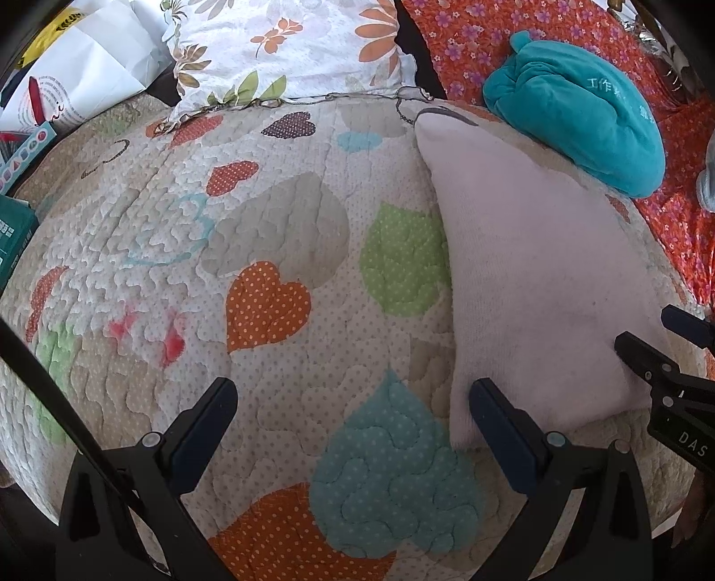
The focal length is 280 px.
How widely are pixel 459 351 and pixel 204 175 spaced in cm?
28.1

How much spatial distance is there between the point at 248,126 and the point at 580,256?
381 mm

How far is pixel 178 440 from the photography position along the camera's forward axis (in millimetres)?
63

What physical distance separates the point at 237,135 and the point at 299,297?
0.266 metres

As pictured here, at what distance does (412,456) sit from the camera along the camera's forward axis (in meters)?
0.108

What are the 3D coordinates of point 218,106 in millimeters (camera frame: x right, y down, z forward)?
(-218, -310, 319)

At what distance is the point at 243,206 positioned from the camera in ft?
0.675

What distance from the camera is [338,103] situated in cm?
32.1

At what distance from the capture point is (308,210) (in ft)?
0.654

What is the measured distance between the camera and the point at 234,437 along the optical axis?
11.1cm

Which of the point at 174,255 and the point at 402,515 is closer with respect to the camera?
the point at 402,515

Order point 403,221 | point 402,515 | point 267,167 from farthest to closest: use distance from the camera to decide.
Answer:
1. point 267,167
2. point 403,221
3. point 402,515

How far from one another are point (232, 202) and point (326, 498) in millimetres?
225

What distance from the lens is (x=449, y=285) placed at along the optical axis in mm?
159

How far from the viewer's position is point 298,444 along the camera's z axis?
0.111 m

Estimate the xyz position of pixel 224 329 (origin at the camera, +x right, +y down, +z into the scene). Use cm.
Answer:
(-7.3, 1.7, 14.2)

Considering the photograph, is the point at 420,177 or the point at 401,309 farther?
the point at 420,177
